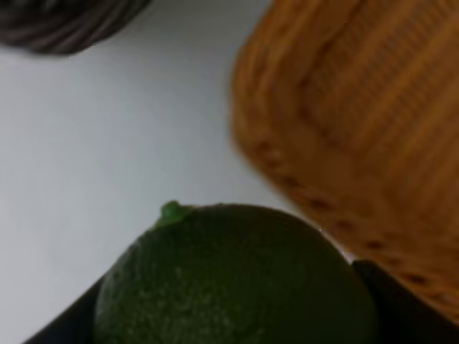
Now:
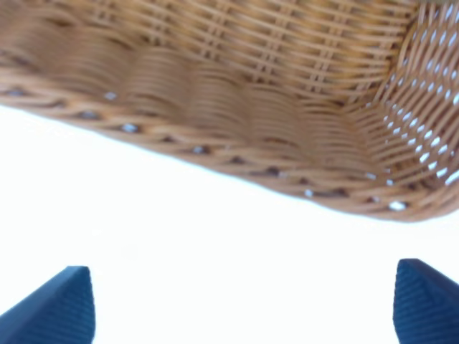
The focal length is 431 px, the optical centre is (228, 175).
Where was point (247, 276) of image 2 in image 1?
out of view
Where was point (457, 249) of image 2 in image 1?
out of view
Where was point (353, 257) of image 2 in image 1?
out of view
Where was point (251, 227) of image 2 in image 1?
out of view
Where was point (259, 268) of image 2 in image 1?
out of view
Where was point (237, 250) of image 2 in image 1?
out of view
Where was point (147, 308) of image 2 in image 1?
out of view
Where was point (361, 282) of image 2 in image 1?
out of view
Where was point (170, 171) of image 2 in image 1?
out of view
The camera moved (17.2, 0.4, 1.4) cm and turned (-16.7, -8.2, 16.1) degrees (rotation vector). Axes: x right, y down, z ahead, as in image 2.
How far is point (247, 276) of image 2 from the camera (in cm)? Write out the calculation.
In image 1: out of view, so can't triangulate
Depth: about 25.2 cm
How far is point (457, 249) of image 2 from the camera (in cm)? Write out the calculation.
In image 1: out of view, so can't triangulate
Depth: about 25.7 cm
